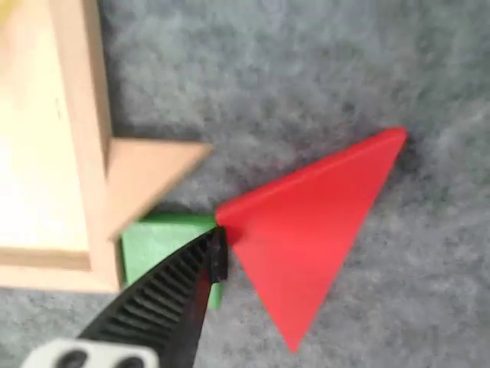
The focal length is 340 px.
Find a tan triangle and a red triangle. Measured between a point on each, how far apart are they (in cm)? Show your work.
Tan triangle: at (145, 166), depth ≈ 11.5 cm
Red triangle: at (293, 228), depth ≈ 11.9 cm
Offset across the image ≈ 5.4 cm
Depth offset = 11.9 - 11.5 = 0.4 cm
Straight-line distance = sqrt(offset across the image^2 + depth offset^2) = sqrt(5.4^2 + 0.4^2) = 5.4 cm
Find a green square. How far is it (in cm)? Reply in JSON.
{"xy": [150, 239], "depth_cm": 12.3}
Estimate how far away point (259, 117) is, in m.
0.11
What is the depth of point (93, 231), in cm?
12.3
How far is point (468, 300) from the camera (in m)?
0.14
